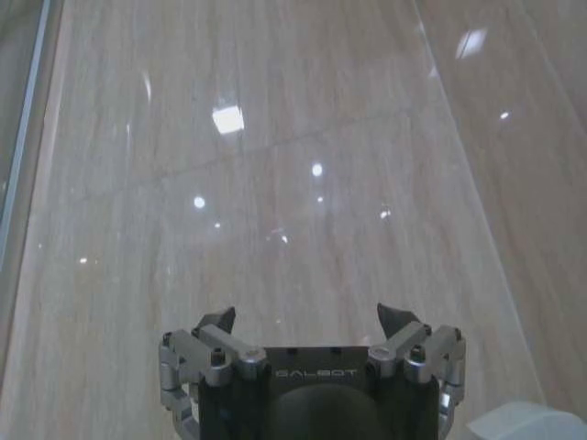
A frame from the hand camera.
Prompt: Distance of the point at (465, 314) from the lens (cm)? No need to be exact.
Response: 47 centimeters

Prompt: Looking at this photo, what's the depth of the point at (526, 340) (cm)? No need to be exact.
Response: 44 centimeters

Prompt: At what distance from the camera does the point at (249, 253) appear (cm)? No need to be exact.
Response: 56 centimeters

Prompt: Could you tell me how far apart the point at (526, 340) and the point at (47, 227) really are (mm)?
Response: 945 millimeters

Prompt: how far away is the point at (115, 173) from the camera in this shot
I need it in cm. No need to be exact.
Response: 69 centimeters

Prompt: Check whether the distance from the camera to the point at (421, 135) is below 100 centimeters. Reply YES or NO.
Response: YES

